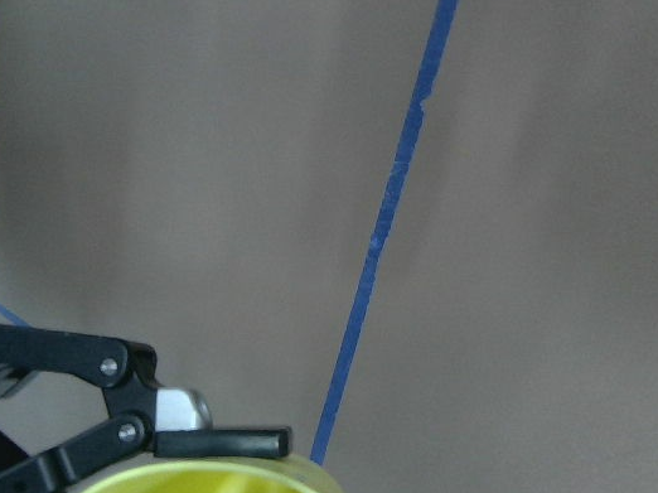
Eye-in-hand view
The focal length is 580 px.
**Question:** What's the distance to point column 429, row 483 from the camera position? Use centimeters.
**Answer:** About 35.0 centimeters

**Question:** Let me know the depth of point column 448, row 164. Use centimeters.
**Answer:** About 30.3 centimeters

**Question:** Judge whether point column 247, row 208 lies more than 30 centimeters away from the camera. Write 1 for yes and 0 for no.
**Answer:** 1

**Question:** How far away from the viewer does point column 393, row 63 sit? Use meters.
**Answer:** About 0.306 meters

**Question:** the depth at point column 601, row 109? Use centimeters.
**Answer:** About 26.3 centimeters

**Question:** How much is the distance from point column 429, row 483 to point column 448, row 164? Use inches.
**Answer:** About 7.5 inches

